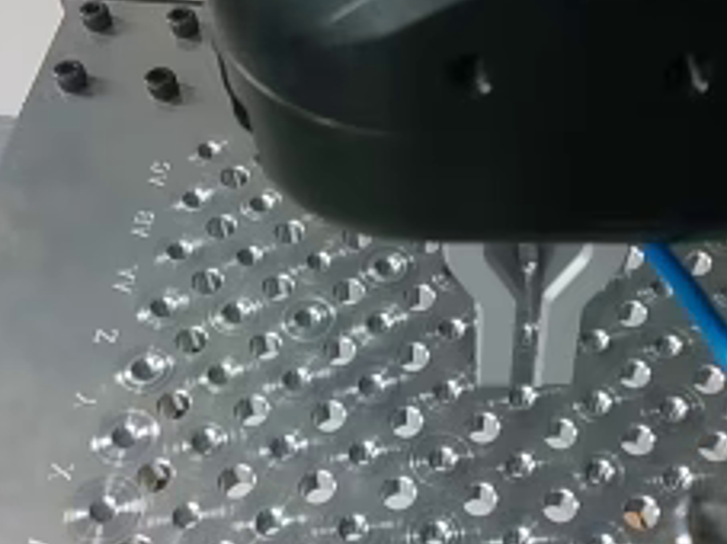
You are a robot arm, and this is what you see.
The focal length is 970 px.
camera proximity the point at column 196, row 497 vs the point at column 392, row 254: the point at column 196, row 497
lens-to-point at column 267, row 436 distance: 25.0 centimetres
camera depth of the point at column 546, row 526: 23.2 centimetres
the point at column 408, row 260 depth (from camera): 28.2 centimetres
